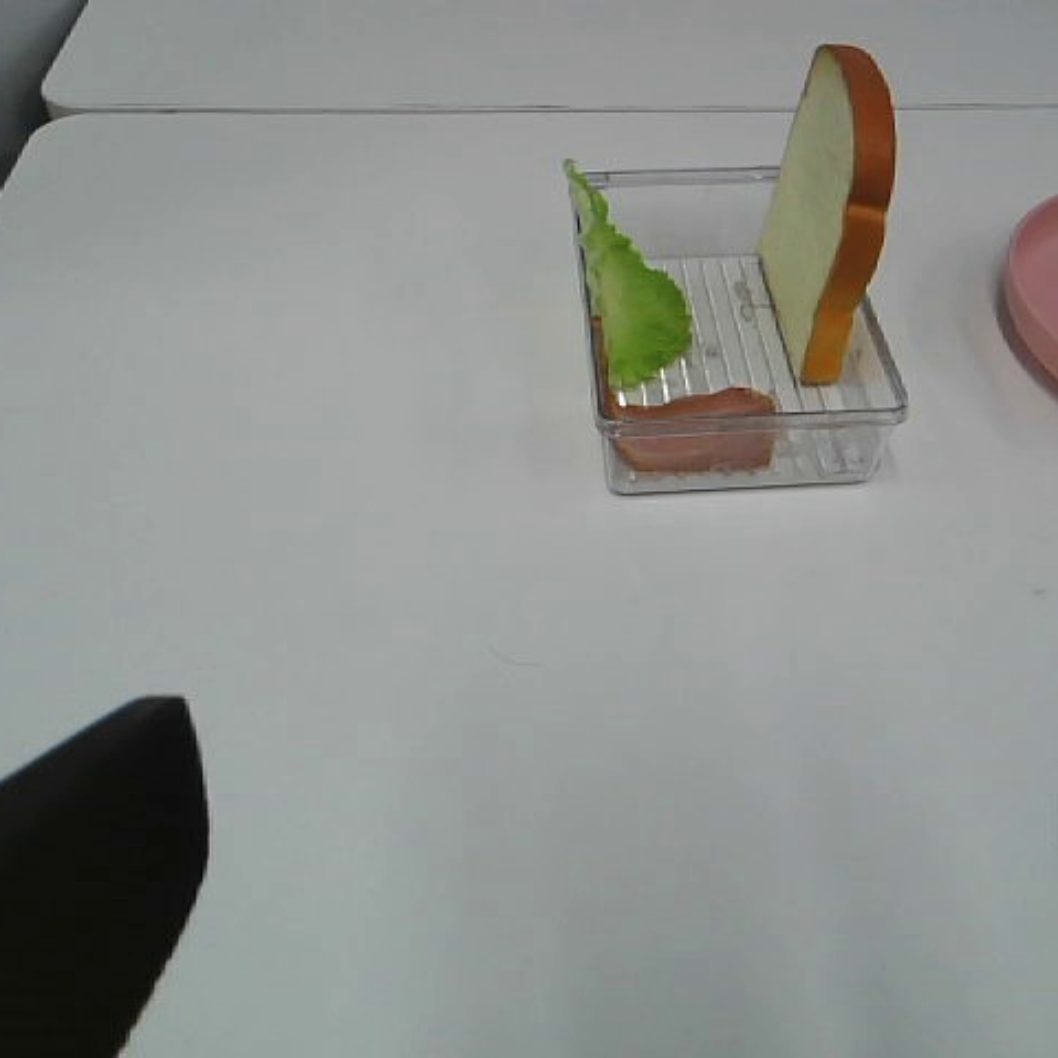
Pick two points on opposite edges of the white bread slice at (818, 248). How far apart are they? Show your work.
Physical size ~ 14.4 cm
Edges: (789, 357), (871, 57)
Size in pixels = sqrt((871 - 789)**2 + (357 - 57)**2) = 311 px
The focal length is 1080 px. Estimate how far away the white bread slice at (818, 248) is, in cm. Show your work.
Distance from the camera = focal length * physical size / size in pixels = 1080 * 14.4 / 311 = 50.0 cm
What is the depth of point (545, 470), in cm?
49.0
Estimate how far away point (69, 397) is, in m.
0.507
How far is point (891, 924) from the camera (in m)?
0.359
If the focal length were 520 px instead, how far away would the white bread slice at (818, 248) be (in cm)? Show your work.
Distance from the camera = focal length * physical size / size in pixels = 520 * 14.4 / 311 = 24.1 cm
